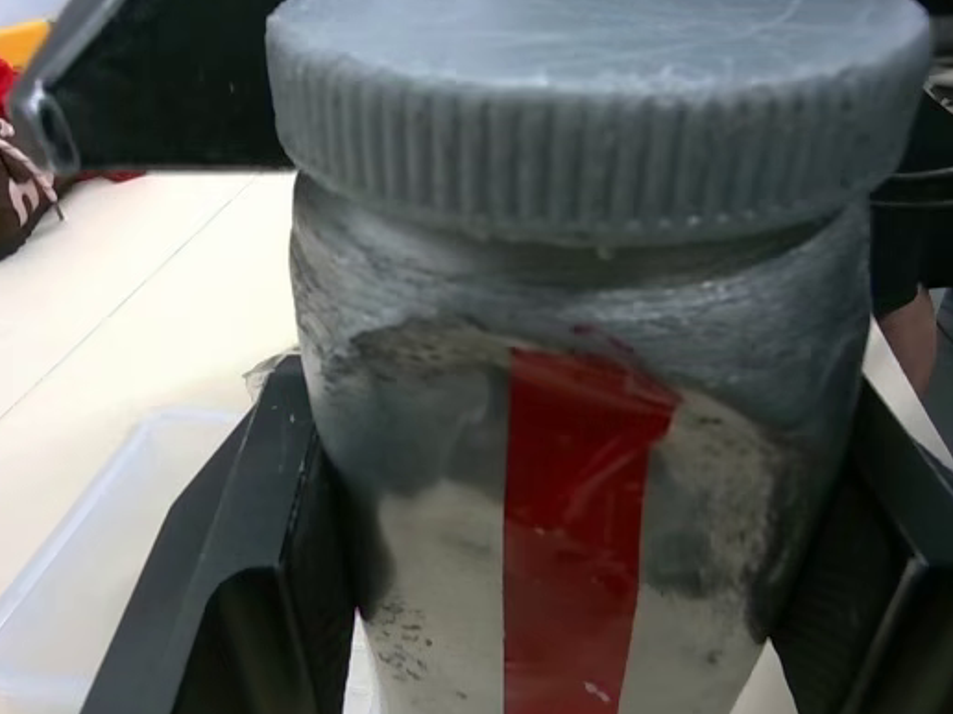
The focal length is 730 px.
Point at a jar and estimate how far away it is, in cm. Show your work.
Location: (586, 471)
Endpoints: (301, 338), (865, 338)
Span in pixels = 865 - 301 = 564 px
Physical span ≈ 4.8 cm
Distance = focal length · physical span / span in pixels = 730 · 4.8 / 564 = 6.2 cm
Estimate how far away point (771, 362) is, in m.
0.056
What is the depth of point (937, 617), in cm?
5.8
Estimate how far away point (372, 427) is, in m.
0.061
